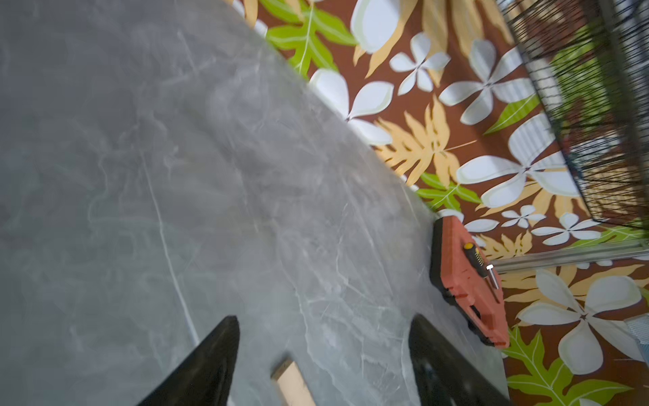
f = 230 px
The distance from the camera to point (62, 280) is 16.8 centimetres.
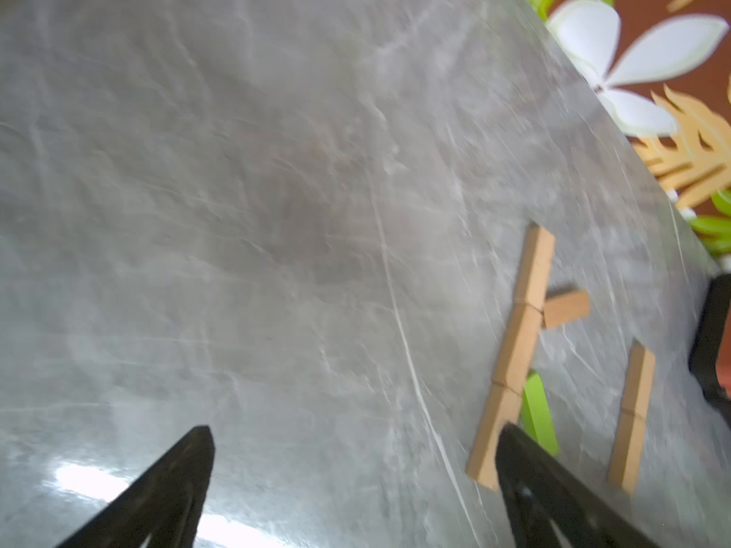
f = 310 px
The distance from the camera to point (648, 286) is 42.8 centimetres.
